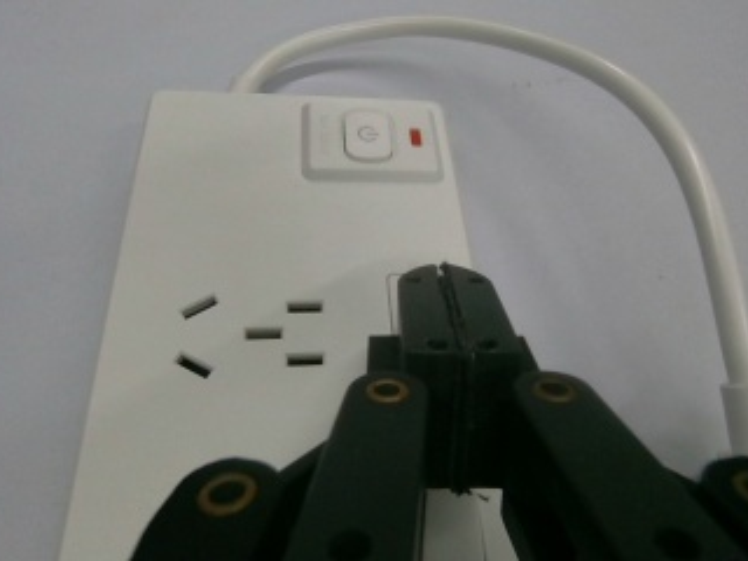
Edge to edge, how wide is the white square power button at x=368, y=136?
A: 22 mm
B: 65 mm
C: 38 mm
D: 112 mm
C
Range to the white power strip at x=293, y=204?
A: 225 mm
B: 393 mm
C: 129 mm
C
Straight-line distance, the white square power button at x=368, y=136 to the white power strip at x=293, y=204?
A: 106 mm
B: 56 mm
C: 16 mm
D: 30 mm
D
